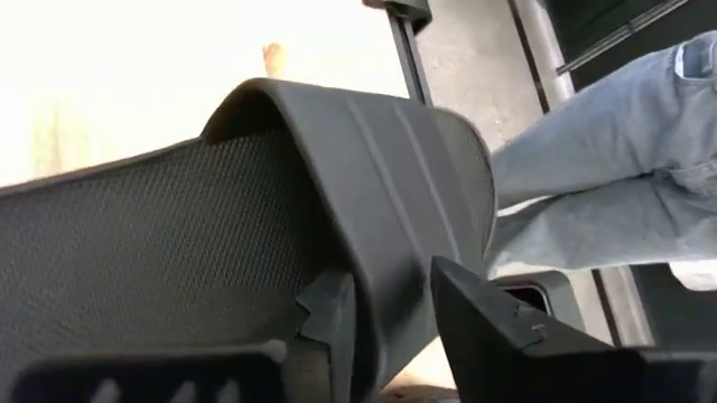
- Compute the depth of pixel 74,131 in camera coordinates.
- Depth: 0.138m.
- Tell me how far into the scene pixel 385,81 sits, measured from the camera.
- Roughly 0.229m from the viewpoint.
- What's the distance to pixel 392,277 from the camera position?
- Estimated at 0.113m.
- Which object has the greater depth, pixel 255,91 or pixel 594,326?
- Pixel 594,326, it's more distant.
